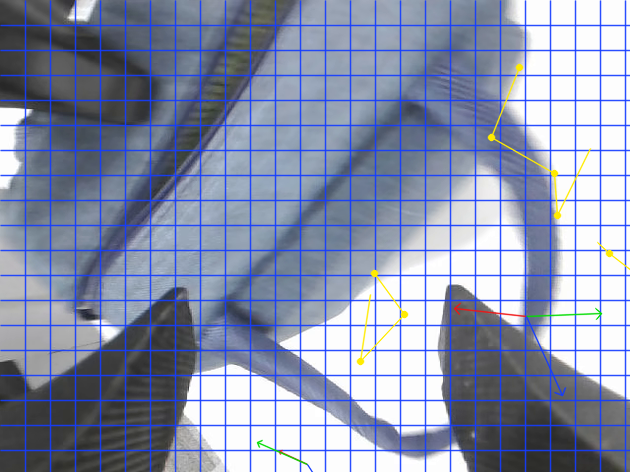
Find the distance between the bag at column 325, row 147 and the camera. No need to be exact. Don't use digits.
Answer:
fifteen centimetres
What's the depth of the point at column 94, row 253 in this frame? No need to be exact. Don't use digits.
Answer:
twenty-one centimetres
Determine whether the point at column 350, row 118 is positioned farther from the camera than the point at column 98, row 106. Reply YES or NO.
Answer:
NO
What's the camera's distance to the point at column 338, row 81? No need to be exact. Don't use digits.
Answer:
fifteen centimetres
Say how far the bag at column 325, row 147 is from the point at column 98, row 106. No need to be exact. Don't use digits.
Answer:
nine centimetres
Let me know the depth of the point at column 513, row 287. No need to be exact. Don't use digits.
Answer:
twenty-eight centimetres
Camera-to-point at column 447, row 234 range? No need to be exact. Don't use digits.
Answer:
thirty centimetres
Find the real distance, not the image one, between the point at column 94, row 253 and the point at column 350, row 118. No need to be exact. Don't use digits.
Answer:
thirteen centimetres
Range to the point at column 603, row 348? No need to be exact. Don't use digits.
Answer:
twenty-six centimetres
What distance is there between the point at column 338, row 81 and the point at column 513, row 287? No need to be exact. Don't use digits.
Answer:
nineteen centimetres
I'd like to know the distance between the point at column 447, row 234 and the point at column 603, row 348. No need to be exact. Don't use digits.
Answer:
ten centimetres
